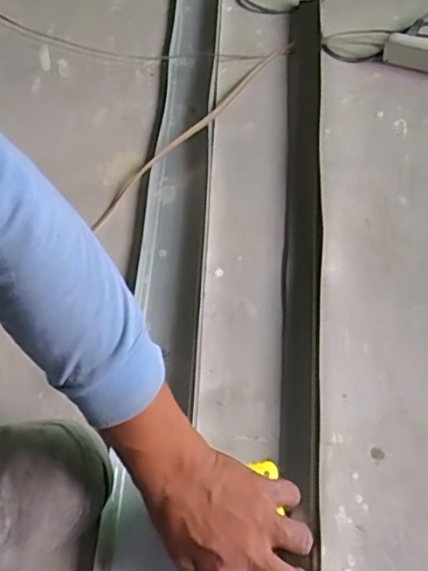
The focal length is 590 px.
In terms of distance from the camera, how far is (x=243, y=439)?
1.896ft

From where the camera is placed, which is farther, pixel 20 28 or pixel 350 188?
pixel 20 28

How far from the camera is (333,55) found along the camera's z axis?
0.89 meters

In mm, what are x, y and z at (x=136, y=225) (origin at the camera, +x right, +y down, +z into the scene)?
(-100, -78, 750)

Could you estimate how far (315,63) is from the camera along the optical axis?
85.4cm

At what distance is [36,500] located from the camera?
0.51m

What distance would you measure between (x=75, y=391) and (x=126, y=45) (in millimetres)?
700

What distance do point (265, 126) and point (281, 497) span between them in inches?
19.24

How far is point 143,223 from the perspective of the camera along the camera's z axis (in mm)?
744

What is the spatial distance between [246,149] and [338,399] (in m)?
0.36

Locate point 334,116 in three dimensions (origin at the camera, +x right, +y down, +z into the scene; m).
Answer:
(0.172, -0.240, 0.815)

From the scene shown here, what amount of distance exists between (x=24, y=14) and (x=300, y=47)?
1.755 ft

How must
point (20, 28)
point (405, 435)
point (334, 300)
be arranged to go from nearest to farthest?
point (405, 435), point (334, 300), point (20, 28)

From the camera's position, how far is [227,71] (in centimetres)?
89.4

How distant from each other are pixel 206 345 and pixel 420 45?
0.55m

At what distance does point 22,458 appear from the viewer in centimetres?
52.3

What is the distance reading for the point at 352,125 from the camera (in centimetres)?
80.9

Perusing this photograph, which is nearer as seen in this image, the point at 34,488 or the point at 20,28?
the point at 34,488

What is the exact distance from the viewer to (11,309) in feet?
1.21

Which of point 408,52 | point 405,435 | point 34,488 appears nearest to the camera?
point 34,488

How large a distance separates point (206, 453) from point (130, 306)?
146 millimetres

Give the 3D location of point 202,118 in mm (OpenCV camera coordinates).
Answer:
(-17, -239, 820)

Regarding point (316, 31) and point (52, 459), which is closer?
point (52, 459)
